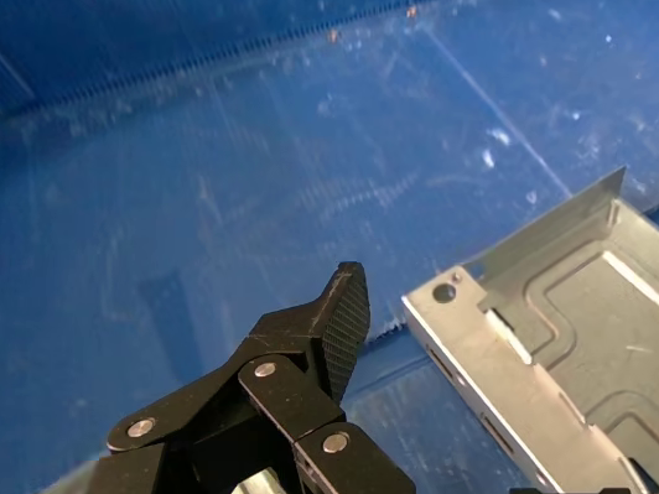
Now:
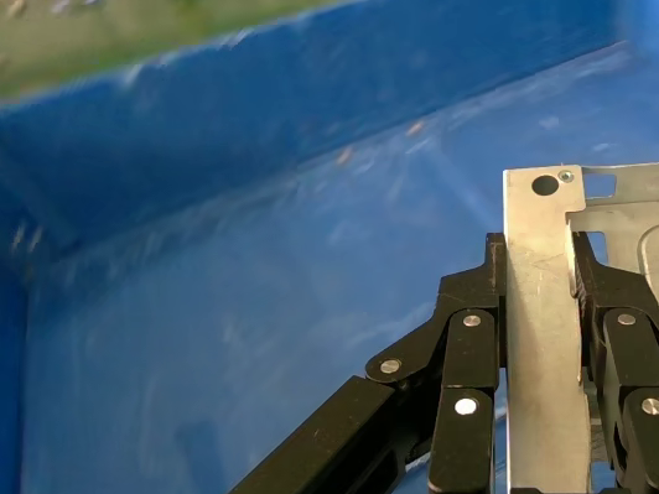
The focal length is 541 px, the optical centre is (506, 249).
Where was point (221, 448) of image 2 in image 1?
[189, 302]
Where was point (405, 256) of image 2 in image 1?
[396, 130]
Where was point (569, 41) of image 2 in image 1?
out of view
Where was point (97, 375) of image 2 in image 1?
[56, 229]
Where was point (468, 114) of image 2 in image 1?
[468, 2]
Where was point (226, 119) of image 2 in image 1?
out of view
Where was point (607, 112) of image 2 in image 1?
[614, 8]
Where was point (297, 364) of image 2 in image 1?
[276, 226]
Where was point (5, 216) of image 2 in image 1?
out of view
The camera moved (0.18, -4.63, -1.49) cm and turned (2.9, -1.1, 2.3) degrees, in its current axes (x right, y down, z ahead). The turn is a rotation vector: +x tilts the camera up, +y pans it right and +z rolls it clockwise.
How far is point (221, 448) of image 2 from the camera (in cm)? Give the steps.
Match in image 1: (189, 302)
Lens distortion: small
Corrected for the turn = (189, 302) rotated by (-2.9, 1.1, -2.3) degrees = (204, 342)
Disparity in y = 342 − 448 = -106 px
Pixels from centre = 342 − 249 = 93 px
Depth = (focal length × move down − pixels from centre × move ahead) ÷ disparity = (541 × (-4.63) − 93 × (-1.49)) ÷ (-106) = (-2504.83 − (-138.57)) ÷ (-106) = -2366.26 ÷ (-106) = 22.3 cm
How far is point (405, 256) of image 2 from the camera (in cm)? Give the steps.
Match in image 1: (396, 130)
Lens distortion: small
Corrected for the turn = (396, 130) rotated by (-2.9, 1.1, -2.3) degrees = (404, 163)
Disparity in y = 163 − 256 = -93 px
Pixels from centre = 163 − 249 = -86 px
Depth = (focal length × move down − pixels from centre × move ahead) ÷ disparity = (541 × (-4.63) − (-86) × (-1.49)) ÷ (-93) = (-2504.83 − 128.14) ÷ (-93) = -2632.97 ÷ (-93) = 28.3 cm
